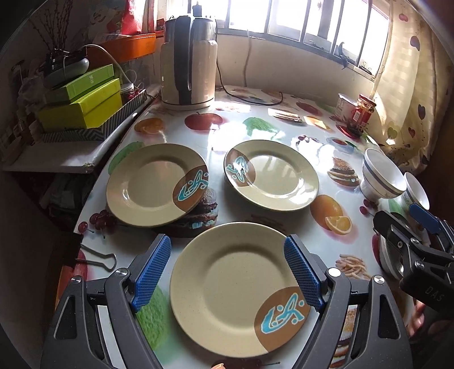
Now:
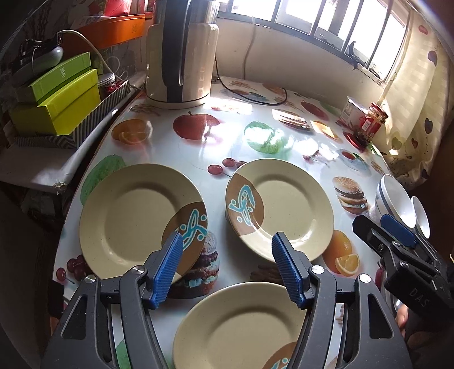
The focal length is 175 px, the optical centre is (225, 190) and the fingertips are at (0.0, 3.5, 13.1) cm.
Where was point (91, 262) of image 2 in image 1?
[114, 210]
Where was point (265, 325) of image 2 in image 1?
[258, 266]
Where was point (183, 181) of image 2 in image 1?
[191, 153]
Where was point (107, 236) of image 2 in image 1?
[129, 192]
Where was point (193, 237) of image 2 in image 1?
[197, 187]
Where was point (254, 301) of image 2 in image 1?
[246, 239]
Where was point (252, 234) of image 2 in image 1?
[245, 187]
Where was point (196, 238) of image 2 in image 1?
[199, 187]
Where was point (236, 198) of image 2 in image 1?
[232, 164]
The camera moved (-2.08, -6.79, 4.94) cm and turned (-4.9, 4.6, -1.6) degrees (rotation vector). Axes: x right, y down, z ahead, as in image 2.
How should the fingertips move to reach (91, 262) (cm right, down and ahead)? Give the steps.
Match in image 1: (114, 210)
Lens distortion: too large to triangulate
Depth ~ 12.3 cm
Right of the camera ~ -13.3 cm
Down from the camera ~ 7.2 cm
From the fingertips = (right, down, depth) - fingertips = (-13.3, 7.2, 12.3) - (0.0, 3.5, 13.1) = (-13.3, 3.7, -0.8) cm
Between the fingers? no
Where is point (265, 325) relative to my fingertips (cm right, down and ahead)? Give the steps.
Match in image 1: (258, 266)
Lens distortion: too large to triangulate
Depth ~ 13.2 cm
Right of the camera ~ 3.9 cm
Down from the camera ~ 13.4 cm
From the fingertips = (right, down, depth) - fingertips = (3.9, 13.4, 13.2) - (0.0, 3.5, 13.1) = (3.9, 9.9, 0.1) cm
Between the fingers? no
